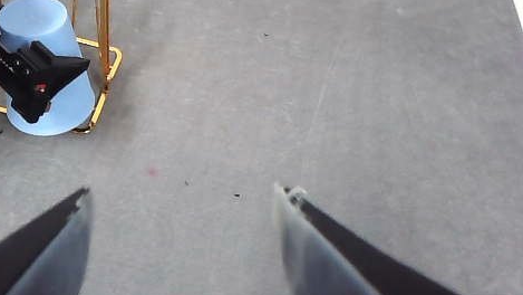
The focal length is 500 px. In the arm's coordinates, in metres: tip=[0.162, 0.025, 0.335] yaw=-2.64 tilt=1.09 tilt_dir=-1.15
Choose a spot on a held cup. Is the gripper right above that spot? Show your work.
Held cup: at (34, 18)
Where the gripper would land: below the picture
Gap right in the picture ≈ -0.096 m
Gap up in the picture ≈ 0.219 m
Picture right, in the arm's axes = (cos(yaw), sin(yaw)) = (cos(-2.64), sin(-2.64)) = (-0.877, -0.481)
Picture up, in the arm's axes = (-sin(yaw), cos(yaw)) = (0.481, -0.877)
Move = gap right × picture right + gap up × picture up = -0.096 × (-0.877, -0.481) + 0.219 × (0.481, -0.877) = (0.190, -0.146) m
Goal = tip + move = (0.162, 0.025) + (0.190, -0.146) = (0.352, -0.121) m
Distance to move = √(0.190² + (-0.146)²) = 0.240 m
Lined up (within 0.02 m)? 0.240 ≥ 0.02, so no
